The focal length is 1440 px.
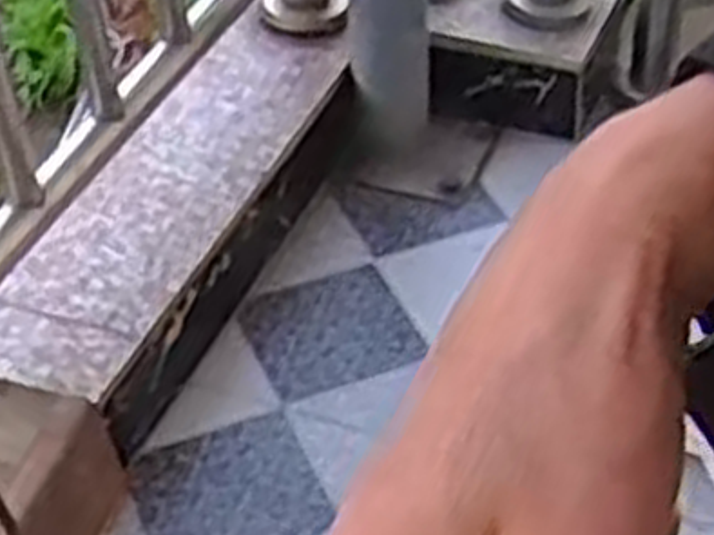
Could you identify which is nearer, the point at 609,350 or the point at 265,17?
the point at 609,350

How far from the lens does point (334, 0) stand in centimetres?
144.4

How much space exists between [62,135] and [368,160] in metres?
0.387

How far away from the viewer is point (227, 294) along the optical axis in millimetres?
1261

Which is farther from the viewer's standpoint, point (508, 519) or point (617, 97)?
point (617, 97)

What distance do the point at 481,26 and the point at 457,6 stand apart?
0.113 feet

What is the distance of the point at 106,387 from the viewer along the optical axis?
3.551 feet

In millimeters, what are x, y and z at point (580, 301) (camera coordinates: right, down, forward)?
(42, 6, 269)

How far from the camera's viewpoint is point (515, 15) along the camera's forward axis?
1.438m

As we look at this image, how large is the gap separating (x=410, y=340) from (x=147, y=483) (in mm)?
256

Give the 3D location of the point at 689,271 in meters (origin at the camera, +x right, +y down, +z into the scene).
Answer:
(0.066, 0.001, 0.282)

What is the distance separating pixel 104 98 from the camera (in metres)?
1.110

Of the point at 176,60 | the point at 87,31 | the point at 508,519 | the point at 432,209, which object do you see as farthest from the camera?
the point at 432,209

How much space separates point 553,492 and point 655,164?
0.216ft

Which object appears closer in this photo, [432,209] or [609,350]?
[609,350]

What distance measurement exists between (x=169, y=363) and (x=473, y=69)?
45.1cm

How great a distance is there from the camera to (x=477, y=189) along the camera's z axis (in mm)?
1390

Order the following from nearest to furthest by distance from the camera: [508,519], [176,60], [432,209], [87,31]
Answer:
[508,519] → [87,31] → [176,60] → [432,209]

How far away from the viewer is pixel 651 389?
10.59 inches

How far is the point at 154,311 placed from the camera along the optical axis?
3.721ft

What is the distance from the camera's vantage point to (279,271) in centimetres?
129.3

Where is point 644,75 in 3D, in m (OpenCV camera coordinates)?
(0.299, -0.200, 1.490)

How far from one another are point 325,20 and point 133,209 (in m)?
0.315
